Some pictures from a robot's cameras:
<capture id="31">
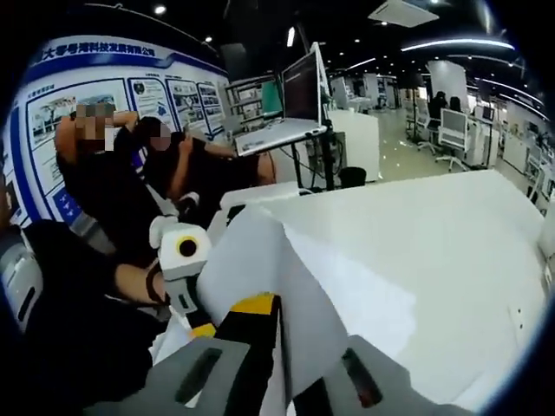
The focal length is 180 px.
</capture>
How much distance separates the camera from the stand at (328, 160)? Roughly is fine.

2 ft

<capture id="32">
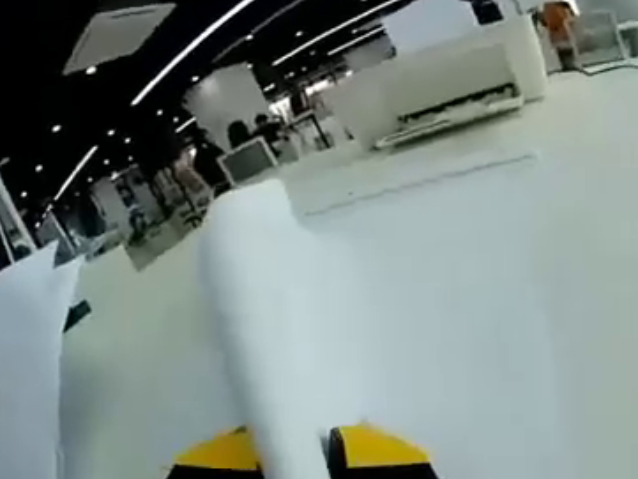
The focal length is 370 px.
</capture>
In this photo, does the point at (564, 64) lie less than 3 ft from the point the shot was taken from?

no

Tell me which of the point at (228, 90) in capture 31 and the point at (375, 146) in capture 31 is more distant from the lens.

the point at (228, 90) in capture 31

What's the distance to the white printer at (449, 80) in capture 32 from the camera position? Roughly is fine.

2 ft

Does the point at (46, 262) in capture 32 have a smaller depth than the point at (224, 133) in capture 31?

yes

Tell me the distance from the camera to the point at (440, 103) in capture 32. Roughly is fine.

2 ft

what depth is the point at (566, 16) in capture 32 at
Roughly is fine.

6 ft

